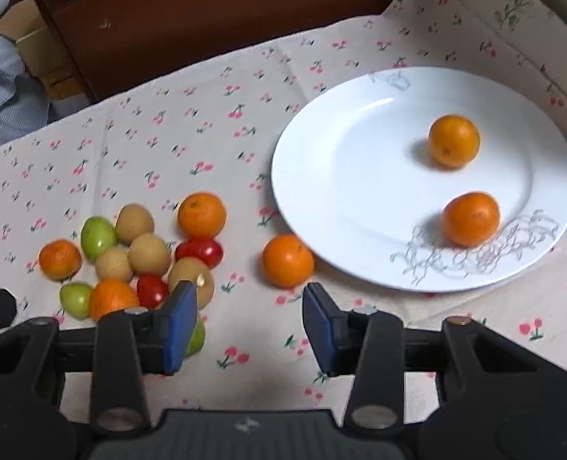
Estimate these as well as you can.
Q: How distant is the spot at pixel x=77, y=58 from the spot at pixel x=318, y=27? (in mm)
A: 288
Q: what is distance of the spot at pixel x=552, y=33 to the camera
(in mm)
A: 235
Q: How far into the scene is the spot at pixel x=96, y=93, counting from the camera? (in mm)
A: 487
